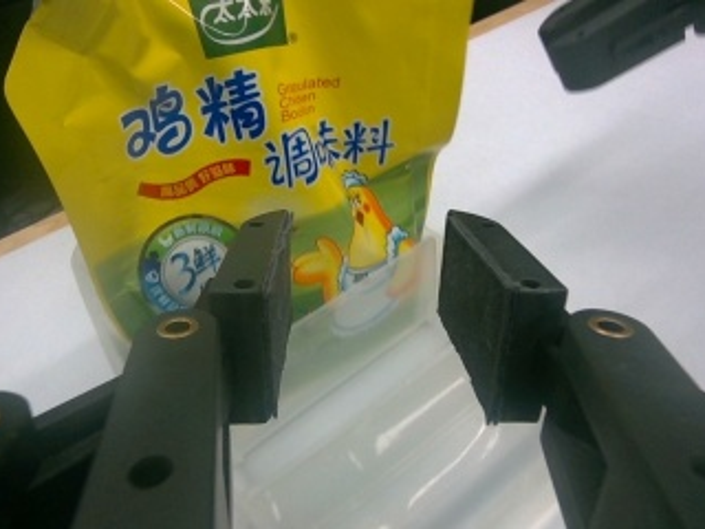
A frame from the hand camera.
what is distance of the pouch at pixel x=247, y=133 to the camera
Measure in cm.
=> Roughly 16.1 cm.
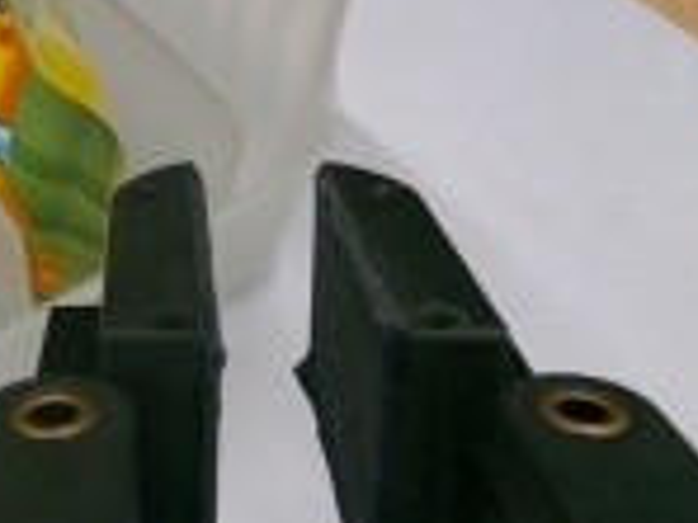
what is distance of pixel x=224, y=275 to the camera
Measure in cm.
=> Roughly 24.4 cm.
